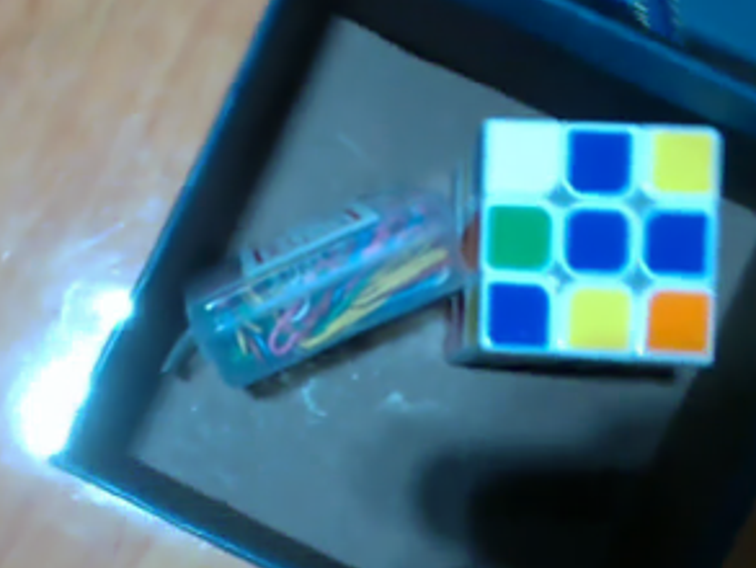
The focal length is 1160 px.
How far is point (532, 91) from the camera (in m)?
0.318
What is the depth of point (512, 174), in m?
0.277
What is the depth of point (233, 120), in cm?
27.4
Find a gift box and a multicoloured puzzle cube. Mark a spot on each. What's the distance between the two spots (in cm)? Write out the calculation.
Gift box: at (427, 484), depth: about 33.2 cm
Multicoloured puzzle cube: at (586, 197), depth: about 27.7 cm
Gap across the image: about 7.9 cm
Depth gap = 33.2 - 27.7 = 5.5 cm
Straight-line distance = sqrt(gap across the image^2 + depth gap^2) = sqrt(7.9^2 + 5.5^2) = 9.6 cm
